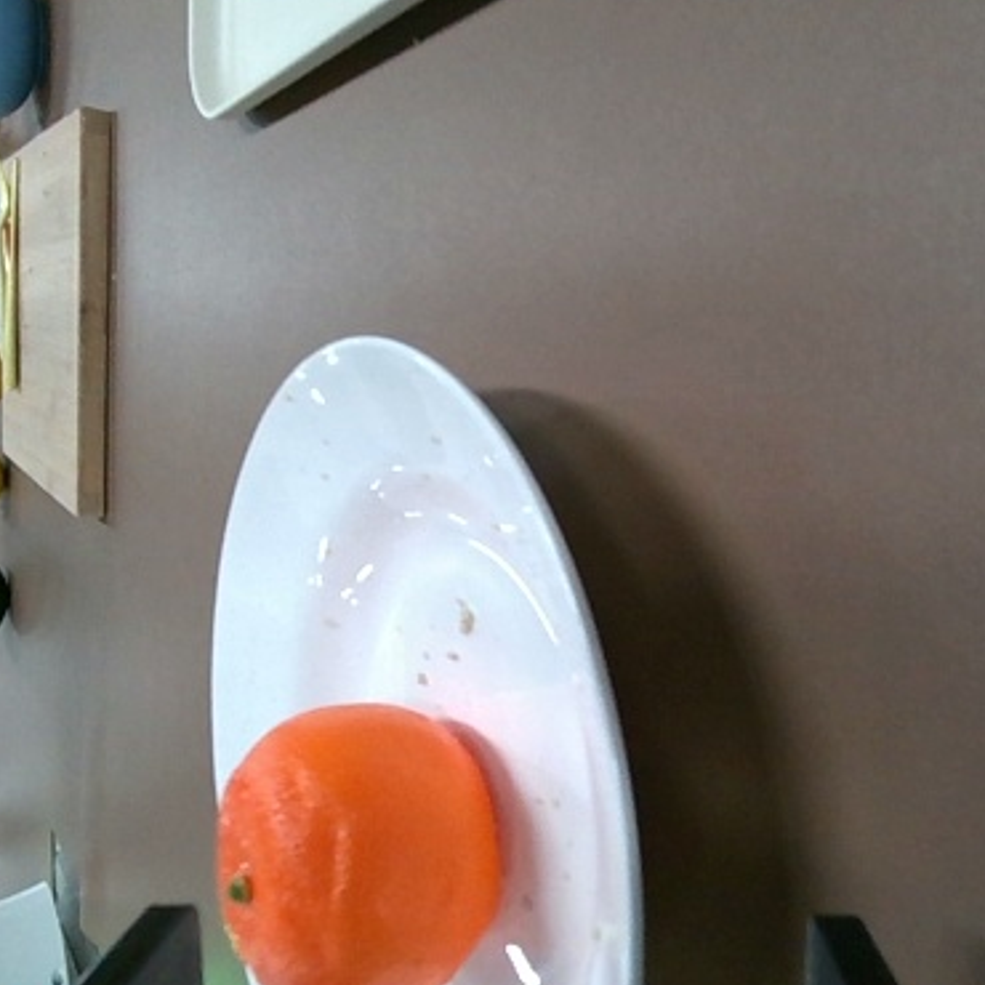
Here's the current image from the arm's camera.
What is the projected distance from the fingertips to the orange at x=358, y=829 along the approach direction? -> About 6.3 centimetres
How far left or right should I steer the arm to line up with the orange at x=358, y=829? -> Left: 3.8 centimetres
How far is the fingertip position from the plate at x=395, y=563? -> About 14.9 centimetres
